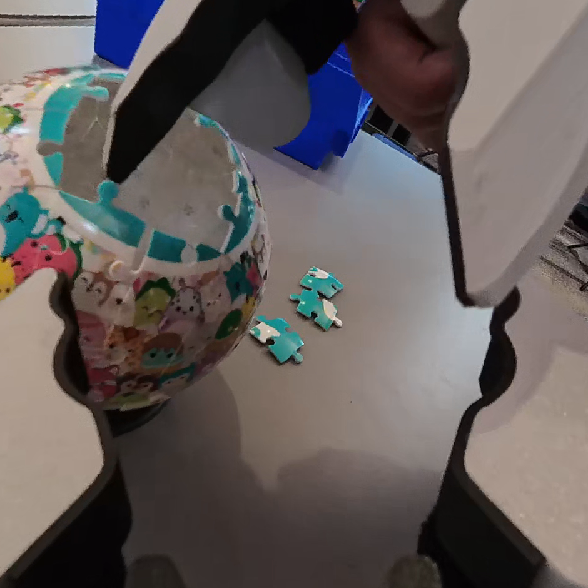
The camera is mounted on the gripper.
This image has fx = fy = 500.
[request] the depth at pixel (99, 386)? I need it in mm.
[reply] Close to 157 mm.
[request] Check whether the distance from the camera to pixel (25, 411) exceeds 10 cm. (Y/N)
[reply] N
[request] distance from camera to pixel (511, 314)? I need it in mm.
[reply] It's 103 mm away.
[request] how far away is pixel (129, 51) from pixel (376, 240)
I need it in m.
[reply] Just about 0.319 m.
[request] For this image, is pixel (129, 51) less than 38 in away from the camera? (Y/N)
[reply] Y
